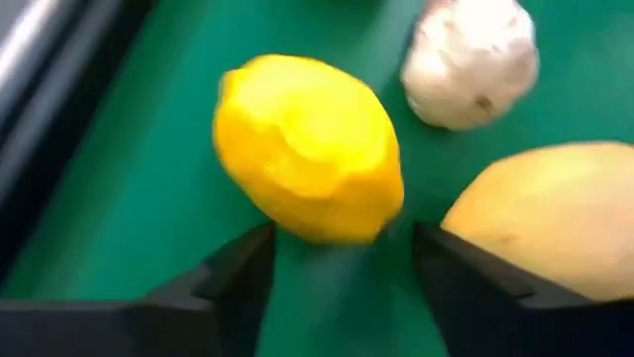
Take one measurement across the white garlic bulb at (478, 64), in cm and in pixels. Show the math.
Physical size ≈ 4.5 cm
Edges: (404, 64), (538, 64)
Apparent size = 538 − 404 = 134 px
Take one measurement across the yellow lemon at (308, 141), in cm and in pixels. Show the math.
Physical size ≈ 5.0 cm
Edges: (308, 59), (308, 239)
Apparent size = 239 − 59 = 180 px
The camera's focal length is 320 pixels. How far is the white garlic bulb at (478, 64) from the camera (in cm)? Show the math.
Depth = focal length × physical size / apparent size = 320 × 4.5 / 134 = 10.7 cm
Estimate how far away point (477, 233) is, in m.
0.08
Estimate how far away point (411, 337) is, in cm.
11.5
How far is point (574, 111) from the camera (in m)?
0.15
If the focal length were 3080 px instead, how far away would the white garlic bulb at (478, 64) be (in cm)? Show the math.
Depth = focal length × physical size / apparent size = 3080 × 4.5 / 134 = 103.4 cm
